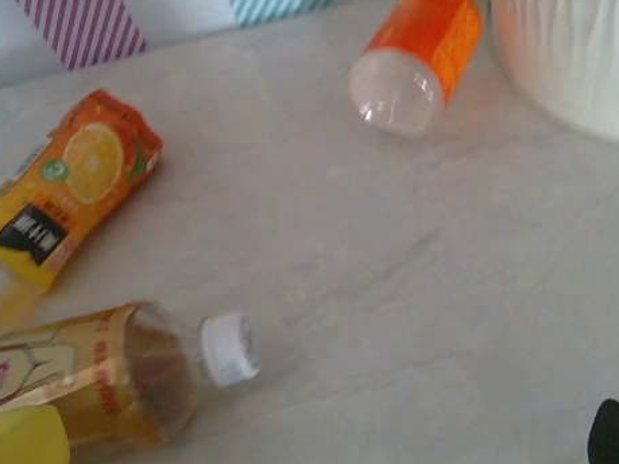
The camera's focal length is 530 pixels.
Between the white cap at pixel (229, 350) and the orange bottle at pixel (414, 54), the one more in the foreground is the white cap.
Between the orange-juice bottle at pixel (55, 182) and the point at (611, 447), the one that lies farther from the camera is the orange-juice bottle at pixel (55, 182).
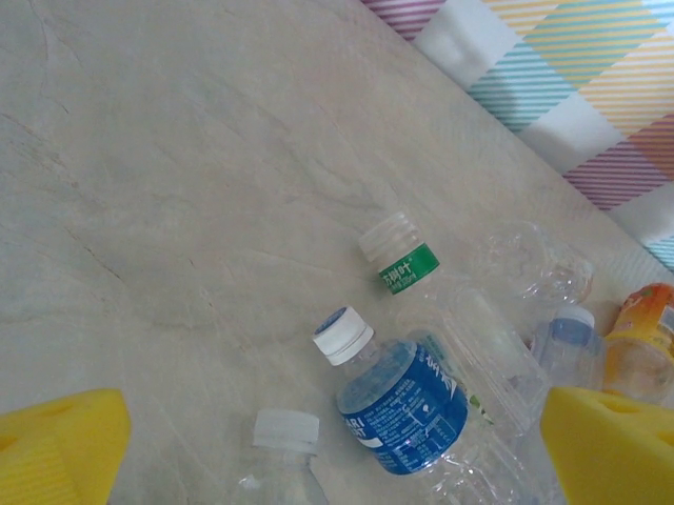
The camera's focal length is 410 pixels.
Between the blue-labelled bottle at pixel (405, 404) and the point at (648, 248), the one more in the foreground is the blue-labelled bottle at pixel (405, 404).
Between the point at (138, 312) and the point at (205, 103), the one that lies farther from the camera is the point at (205, 103).
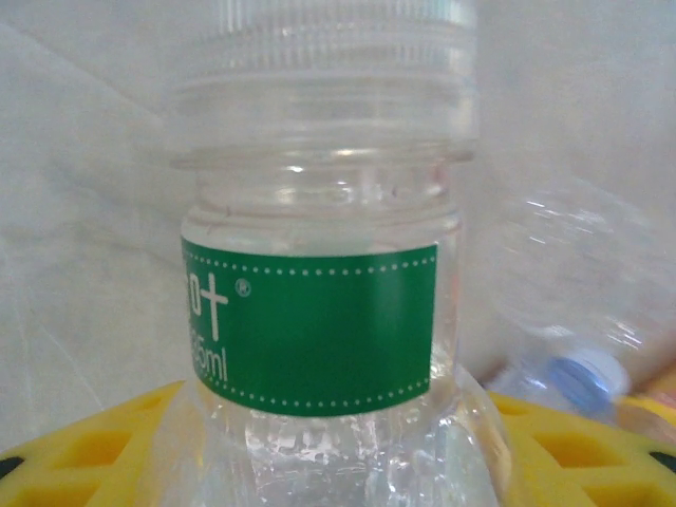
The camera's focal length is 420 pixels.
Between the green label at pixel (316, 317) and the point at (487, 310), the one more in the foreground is the green label at pixel (316, 317).
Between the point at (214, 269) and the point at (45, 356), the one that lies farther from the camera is the point at (45, 356).
